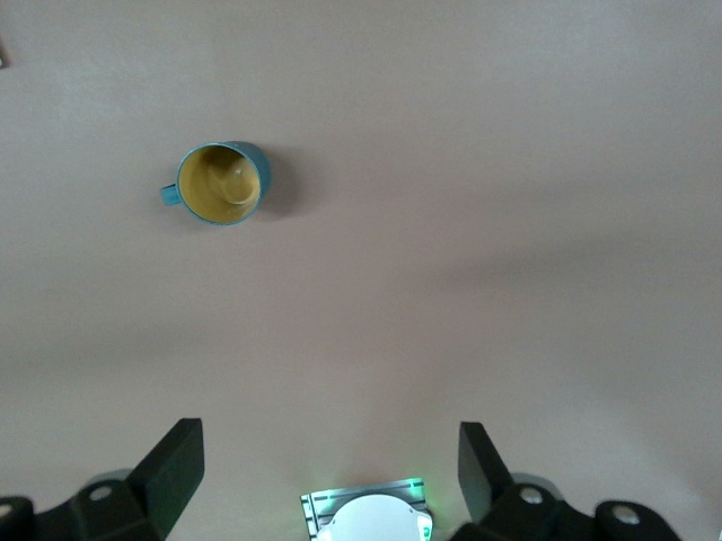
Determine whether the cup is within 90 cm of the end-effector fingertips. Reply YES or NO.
YES
